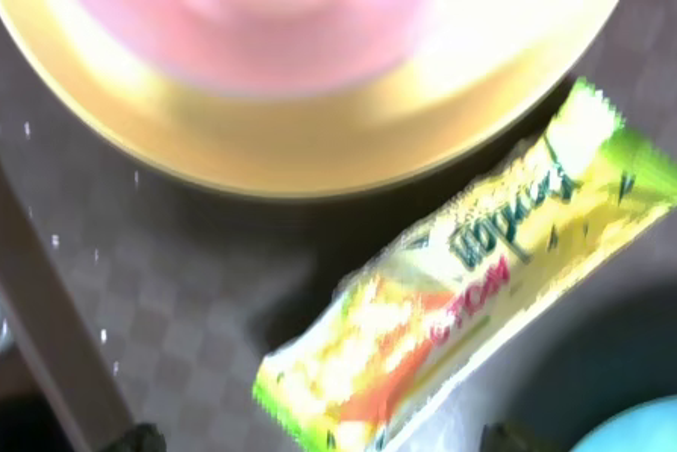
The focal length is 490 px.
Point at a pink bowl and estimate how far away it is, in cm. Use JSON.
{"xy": [258, 47], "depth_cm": 14.6}
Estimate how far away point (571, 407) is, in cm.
15.9
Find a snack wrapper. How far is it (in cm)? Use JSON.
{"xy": [473, 272], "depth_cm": 14.3}
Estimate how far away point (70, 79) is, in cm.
13.8
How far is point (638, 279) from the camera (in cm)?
15.2
